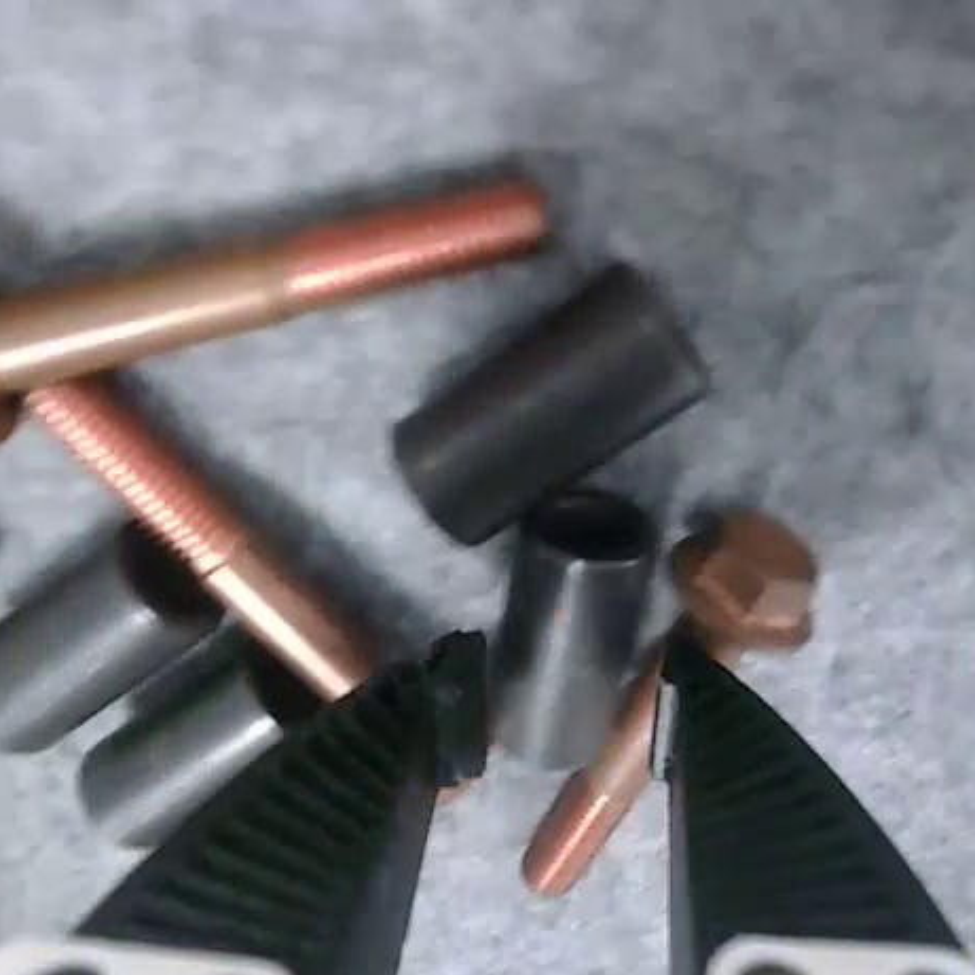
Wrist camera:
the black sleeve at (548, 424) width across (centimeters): 2
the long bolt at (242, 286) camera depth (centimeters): 11
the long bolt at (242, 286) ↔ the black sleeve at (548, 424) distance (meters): 0.04
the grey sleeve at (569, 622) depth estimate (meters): 0.12
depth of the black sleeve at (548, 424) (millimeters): 106
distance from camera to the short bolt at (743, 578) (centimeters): 12
